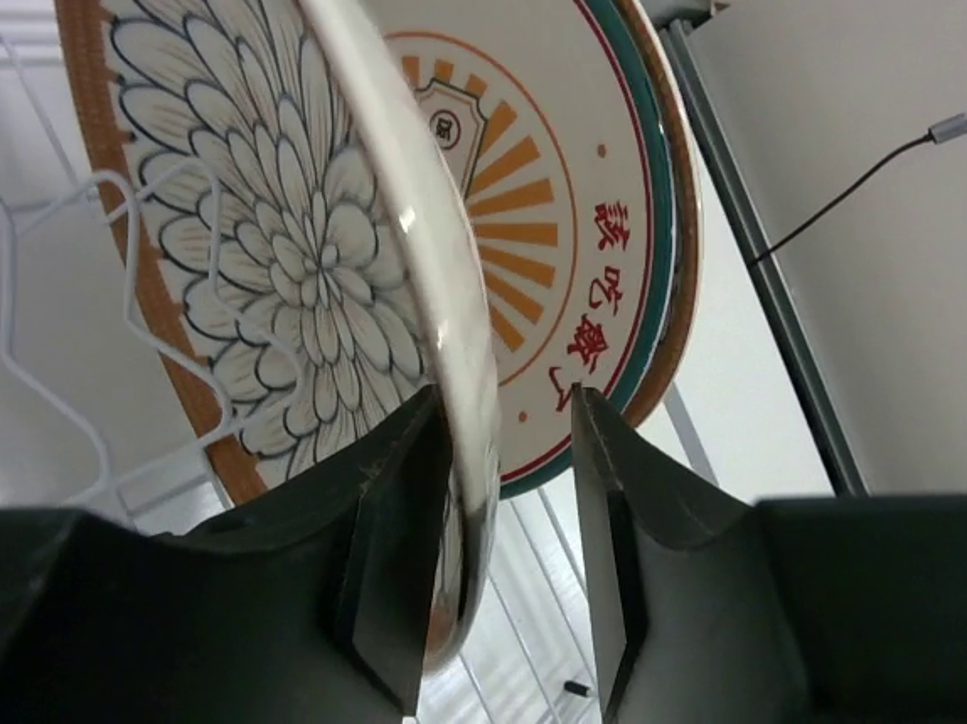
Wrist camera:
1. Whether the petal plate seen at (295, 255) is to the gripper's right.
a. Yes b. No
b. No
2. Estimate the camera's range to the petal plate seen at (295, 255).
a. 29.1 centimetres b. 17.7 centimetres
b. 17.7 centimetres
